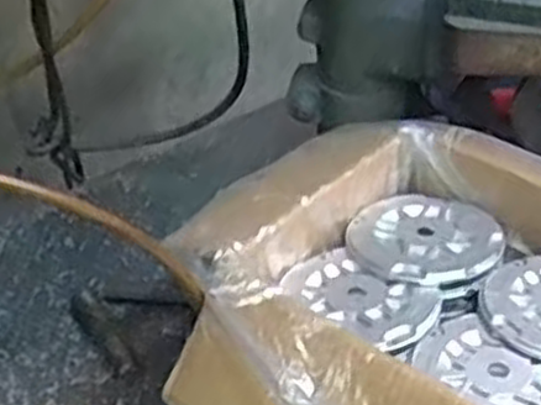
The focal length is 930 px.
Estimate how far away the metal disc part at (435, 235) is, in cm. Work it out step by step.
Edges: (346, 227), (504, 251)
True size ≈ 14.3 cm
Size in the image = √((504 − 346)² + (251 − 227)²) = 160 px
Depth = focal length × true size / size in the image = 930 × 14.3 / 160 = 83.1 cm
